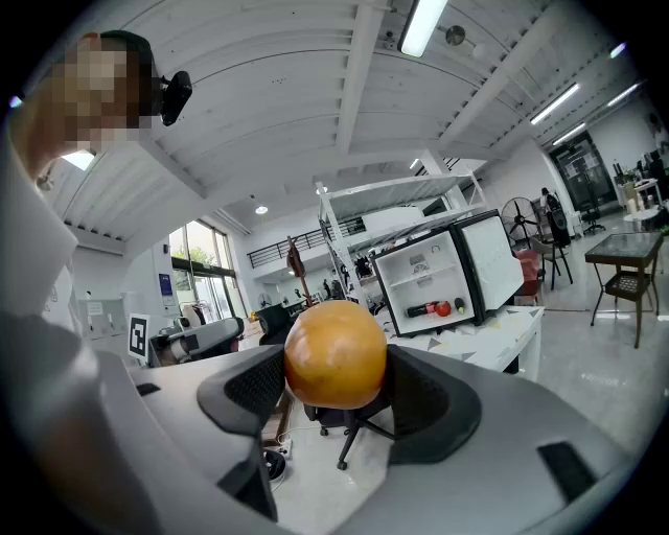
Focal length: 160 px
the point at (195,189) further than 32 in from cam Yes.
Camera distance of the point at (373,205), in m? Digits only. 1.700
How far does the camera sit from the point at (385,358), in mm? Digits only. 97
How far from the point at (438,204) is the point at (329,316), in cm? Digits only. 543.8
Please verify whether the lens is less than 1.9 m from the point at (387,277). Yes.
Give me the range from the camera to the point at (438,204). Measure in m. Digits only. 4.111
